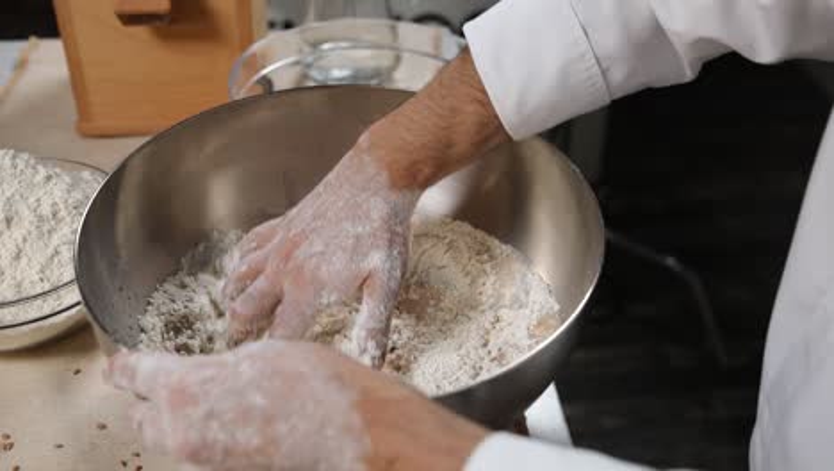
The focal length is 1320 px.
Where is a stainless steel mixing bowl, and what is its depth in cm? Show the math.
Location: (284, 172)
Edges: (102, 190), (601, 243)
Size in pixels = sqrt((601 - 102)^2 + (243 - 190)^2) = 502 px
True size: about 34.5 cm
Depth = focal length * true size / size in pixels = 1320 * 34.5 / 502 = 90.7 cm
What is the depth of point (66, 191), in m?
0.934
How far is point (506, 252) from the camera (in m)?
0.918
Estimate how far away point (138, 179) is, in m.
0.876
